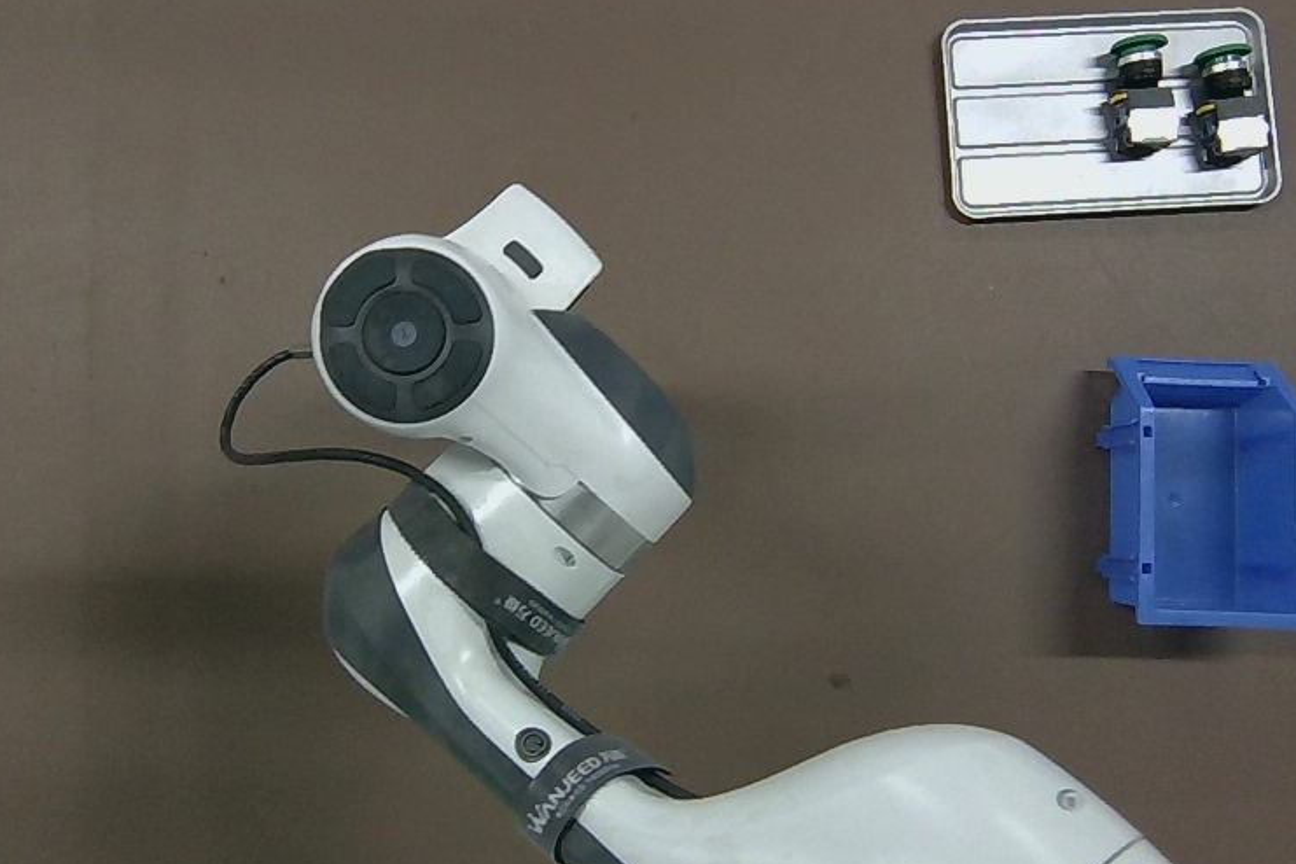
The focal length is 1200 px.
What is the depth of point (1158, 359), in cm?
84.9
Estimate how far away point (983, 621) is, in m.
0.842
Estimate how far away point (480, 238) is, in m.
0.588
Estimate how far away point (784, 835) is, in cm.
39.9
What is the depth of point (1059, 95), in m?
0.875
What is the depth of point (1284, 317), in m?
0.854
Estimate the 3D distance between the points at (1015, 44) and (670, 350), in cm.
33.9
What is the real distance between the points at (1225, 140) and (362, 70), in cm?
62.0
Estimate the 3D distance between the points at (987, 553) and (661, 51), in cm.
43.1
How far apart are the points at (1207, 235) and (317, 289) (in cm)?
64.5
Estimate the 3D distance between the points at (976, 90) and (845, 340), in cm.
21.0
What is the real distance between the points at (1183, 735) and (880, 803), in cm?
55.7
